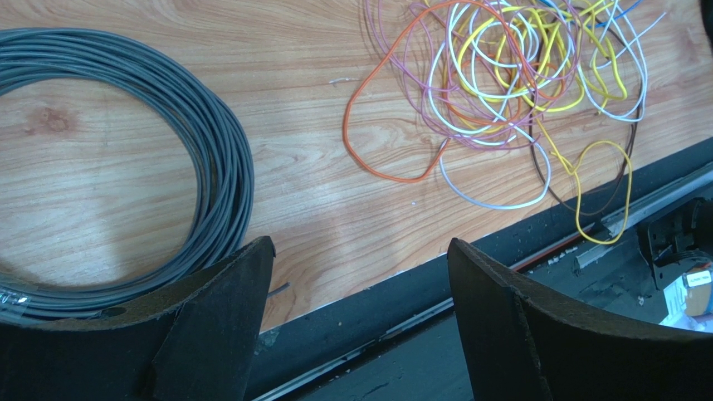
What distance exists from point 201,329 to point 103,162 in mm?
108

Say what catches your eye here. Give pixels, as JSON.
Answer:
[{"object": "grey cable coil", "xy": [213, 150]}]

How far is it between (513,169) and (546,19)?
13.2 cm

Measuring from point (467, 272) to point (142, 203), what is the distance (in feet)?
0.450

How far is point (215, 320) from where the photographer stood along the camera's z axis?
0.299 ft

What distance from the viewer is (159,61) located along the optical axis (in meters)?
0.150

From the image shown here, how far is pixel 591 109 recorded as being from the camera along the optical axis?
1.049ft

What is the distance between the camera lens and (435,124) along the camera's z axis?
234 mm

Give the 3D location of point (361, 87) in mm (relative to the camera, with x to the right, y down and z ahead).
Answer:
(0, -67, 206)

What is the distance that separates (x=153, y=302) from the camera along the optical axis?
0.081 meters

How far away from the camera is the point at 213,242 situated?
162 mm

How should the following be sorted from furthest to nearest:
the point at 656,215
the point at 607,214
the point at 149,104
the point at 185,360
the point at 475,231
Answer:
the point at 656,215, the point at 607,214, the point at 475,231, the point at 149,104, the point at 185,360

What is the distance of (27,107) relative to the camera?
0.139 metres

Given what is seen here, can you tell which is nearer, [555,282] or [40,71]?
[40,71]

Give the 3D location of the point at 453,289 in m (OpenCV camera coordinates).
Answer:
(0.036, 0.033, 0.140)

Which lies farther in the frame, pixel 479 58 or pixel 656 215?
pixel 656 215

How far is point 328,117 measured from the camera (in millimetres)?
199

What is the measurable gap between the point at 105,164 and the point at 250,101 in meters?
0.069
